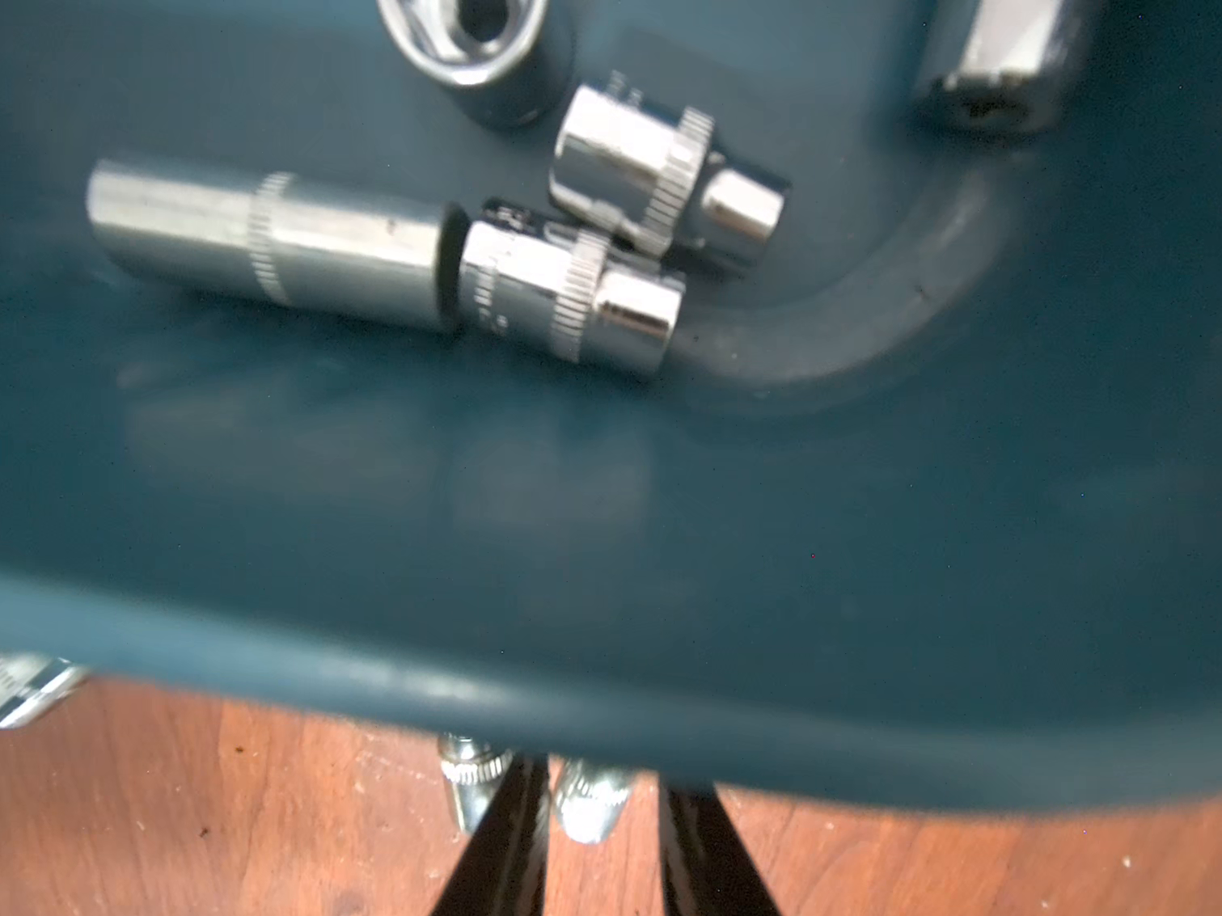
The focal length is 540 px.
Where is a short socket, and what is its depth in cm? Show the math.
Location: (642, 176)
Edges: (559, 133), (775, 227)
Apparent size = √((775 − 559)² + (227 − 133)²) = 236 px
Real size ≈ 3.0 cm
Depth = focal length × real size ÷ apparent size = 540 × 3.0 ÷ 236 = 6.9 cm
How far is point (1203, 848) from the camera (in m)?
0.111
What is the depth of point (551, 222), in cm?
7.5
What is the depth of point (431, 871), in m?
0.125
